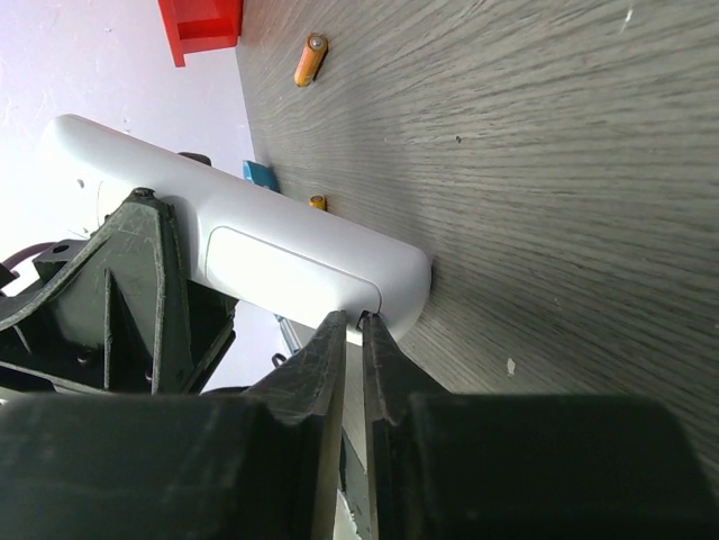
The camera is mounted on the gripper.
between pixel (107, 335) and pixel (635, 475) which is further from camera pixel (107, 335)
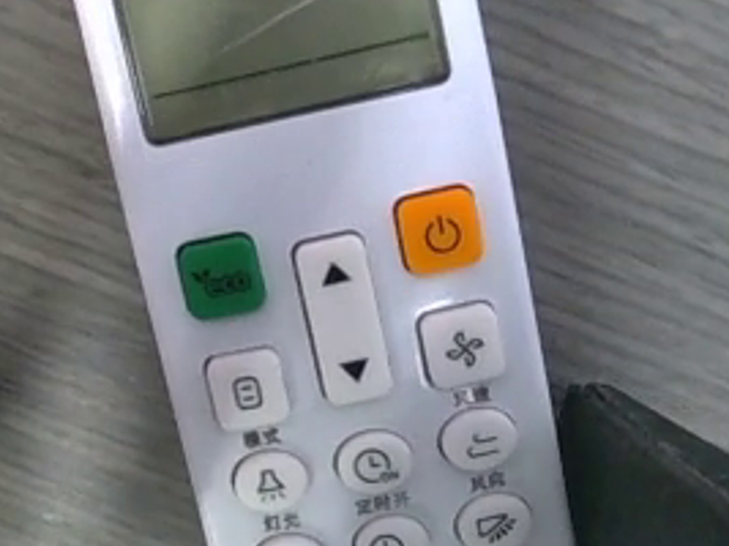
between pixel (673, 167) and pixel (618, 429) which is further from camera pixel (673, 167)
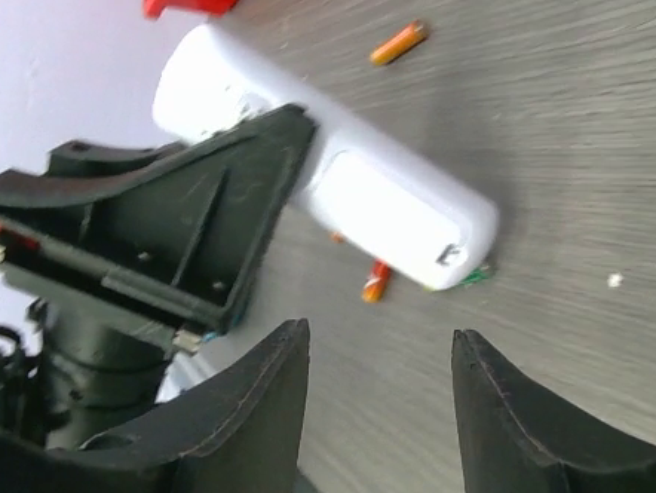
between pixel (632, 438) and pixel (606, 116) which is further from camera pixel (606, 116)
